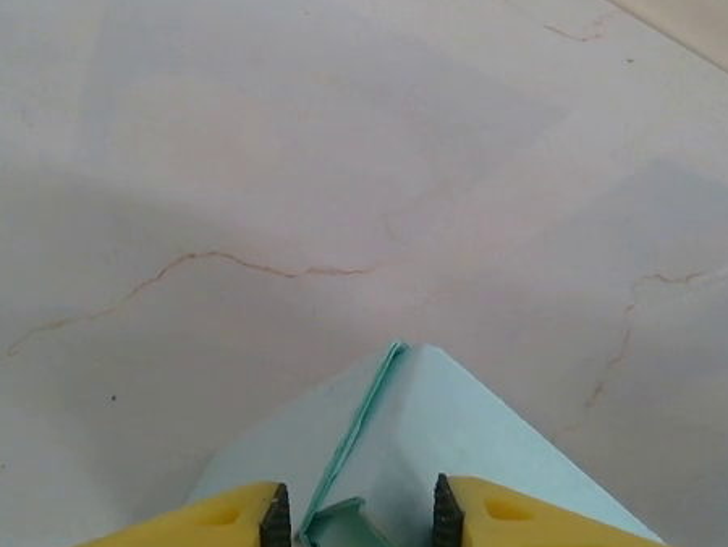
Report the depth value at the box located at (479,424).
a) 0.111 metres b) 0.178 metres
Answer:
a)
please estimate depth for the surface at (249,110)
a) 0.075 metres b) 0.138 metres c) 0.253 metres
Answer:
c)
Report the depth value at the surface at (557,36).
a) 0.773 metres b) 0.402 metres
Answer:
b)
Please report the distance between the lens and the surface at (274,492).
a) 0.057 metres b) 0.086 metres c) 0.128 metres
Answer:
b)
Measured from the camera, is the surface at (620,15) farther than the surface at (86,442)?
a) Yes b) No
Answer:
a)
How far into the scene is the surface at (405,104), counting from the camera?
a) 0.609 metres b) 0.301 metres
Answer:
b)
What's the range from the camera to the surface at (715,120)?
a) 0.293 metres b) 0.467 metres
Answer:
b)
